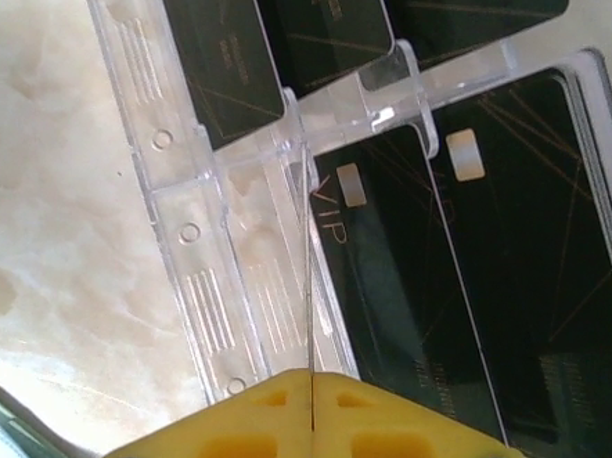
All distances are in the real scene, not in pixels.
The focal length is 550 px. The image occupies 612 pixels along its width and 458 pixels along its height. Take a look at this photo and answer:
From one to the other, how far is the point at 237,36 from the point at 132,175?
82 millimetres

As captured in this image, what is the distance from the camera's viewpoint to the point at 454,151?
118mm

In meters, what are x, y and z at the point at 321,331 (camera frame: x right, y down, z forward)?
(0.006, 0.039, 0.214)

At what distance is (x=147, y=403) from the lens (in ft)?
0.690

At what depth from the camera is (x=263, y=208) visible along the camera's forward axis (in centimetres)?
21.0

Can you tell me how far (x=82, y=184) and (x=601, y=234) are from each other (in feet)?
0.569

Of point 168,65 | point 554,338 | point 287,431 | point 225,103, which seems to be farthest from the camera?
point 168,65

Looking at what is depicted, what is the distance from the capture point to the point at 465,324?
13.1 centimetres

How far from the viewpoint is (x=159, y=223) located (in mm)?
206

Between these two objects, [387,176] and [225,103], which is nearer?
[387,176]

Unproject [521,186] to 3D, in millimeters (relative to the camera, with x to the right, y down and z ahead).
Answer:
(43, -9, 109)

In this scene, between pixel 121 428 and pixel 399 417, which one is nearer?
pixel 399 417

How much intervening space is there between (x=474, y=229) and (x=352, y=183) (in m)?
0.036

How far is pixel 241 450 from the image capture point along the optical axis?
2.91 inches

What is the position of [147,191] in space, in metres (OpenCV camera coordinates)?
(-0.060, -0.014, 0.205)

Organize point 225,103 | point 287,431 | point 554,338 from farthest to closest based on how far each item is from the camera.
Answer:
1. point 225,103
2. point 554,338
3. point 287,431

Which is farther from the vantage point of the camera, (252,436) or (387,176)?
(387,176)

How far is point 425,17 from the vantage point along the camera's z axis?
12.1cm

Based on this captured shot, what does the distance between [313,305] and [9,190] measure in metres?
0.121

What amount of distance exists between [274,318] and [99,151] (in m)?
0.092

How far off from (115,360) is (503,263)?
0.152 metres

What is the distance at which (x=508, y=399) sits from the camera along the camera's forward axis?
5.11 inches

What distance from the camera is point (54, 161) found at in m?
0.202
